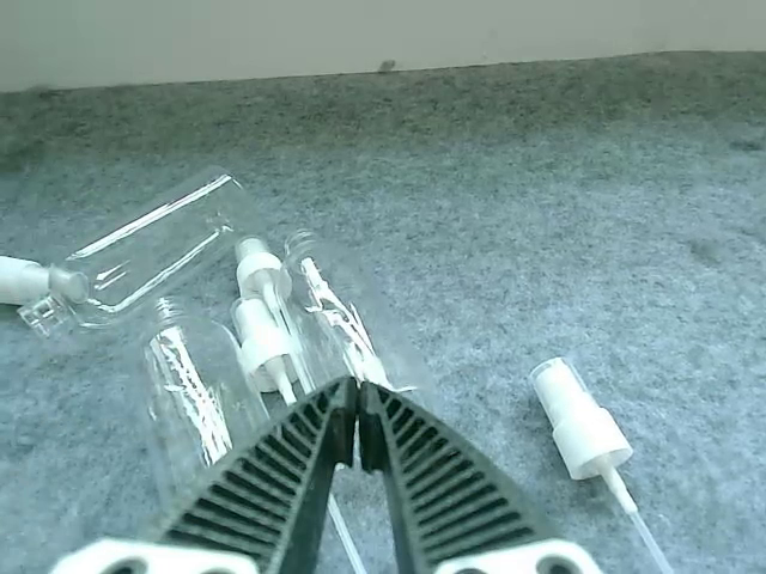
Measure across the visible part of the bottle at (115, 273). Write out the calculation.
Physical size ≈ 12.7 cm
Edges: (32, 327), (244, 192)
Size in the image = √((244 - 32)² + (327 - 192)²) = 251 px
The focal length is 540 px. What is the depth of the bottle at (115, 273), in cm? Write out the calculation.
Distance = focal length · physical size / size in the image = 540 · 12.7 / 251 = 27.3 cm
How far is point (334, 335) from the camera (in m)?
0.240
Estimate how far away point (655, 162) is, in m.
0.322
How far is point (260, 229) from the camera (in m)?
0.295
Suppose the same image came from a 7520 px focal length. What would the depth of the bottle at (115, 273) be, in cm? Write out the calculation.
Distance = focal length · physical size / size in the image = 7520 · 12.7 / 251 = 380.5 cm
